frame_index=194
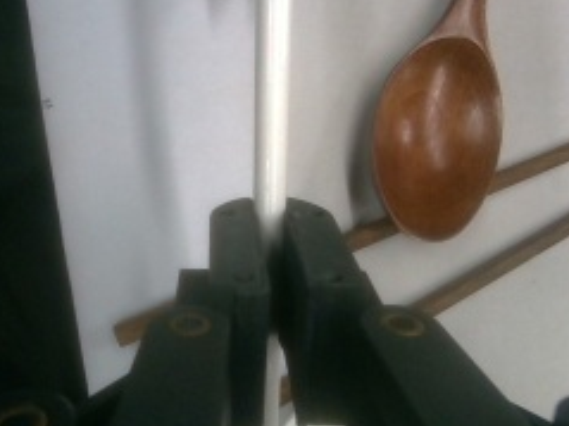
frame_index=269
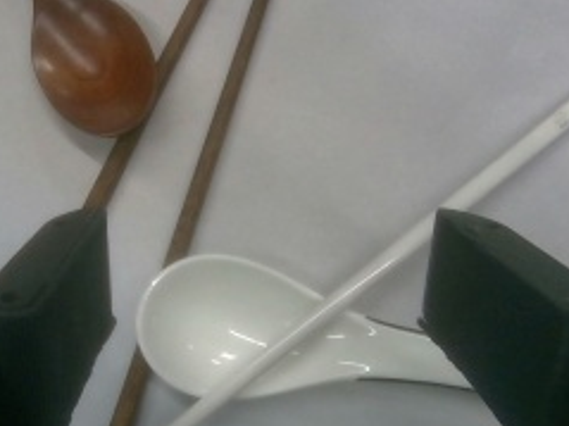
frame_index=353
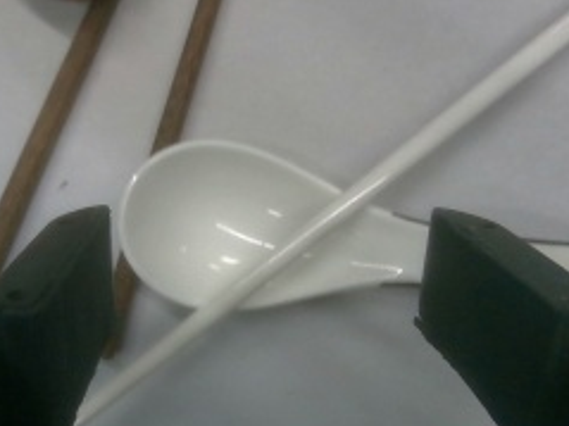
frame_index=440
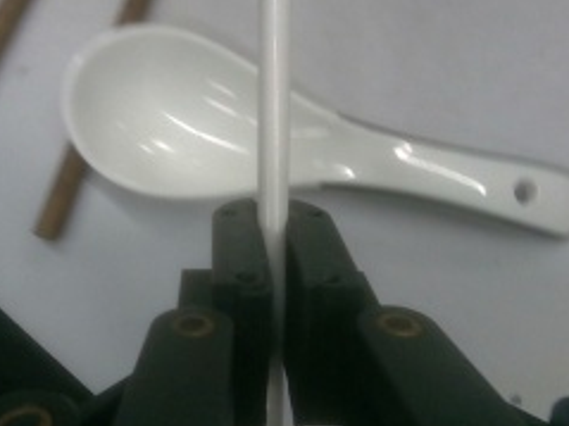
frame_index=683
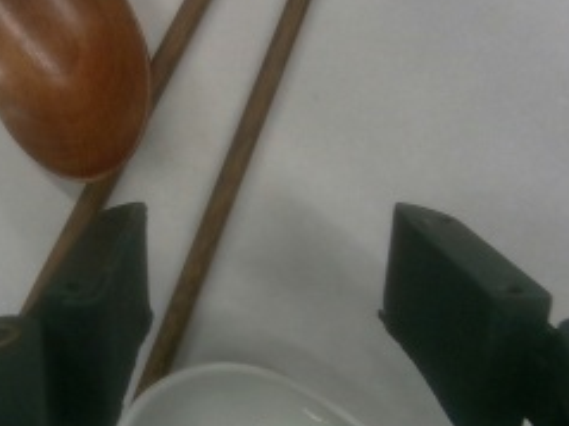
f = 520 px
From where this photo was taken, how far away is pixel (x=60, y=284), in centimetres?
7.0 centimetres
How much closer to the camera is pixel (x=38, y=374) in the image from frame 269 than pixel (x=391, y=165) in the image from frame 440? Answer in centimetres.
6.7 centimetres
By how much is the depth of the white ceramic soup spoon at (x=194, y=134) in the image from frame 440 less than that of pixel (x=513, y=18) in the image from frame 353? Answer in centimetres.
2.1 centimetres
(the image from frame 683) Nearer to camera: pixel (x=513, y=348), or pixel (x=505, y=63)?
pixel (x=513, y=348)
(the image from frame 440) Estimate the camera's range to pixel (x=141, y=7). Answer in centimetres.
14.1 centimetres
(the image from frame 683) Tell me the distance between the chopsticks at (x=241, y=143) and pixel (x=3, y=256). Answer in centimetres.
7.0 centimetres
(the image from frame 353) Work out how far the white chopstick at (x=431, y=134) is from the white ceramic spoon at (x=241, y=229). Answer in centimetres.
5.9 centimetres
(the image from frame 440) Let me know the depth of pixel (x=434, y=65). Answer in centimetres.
14.6 centimetres
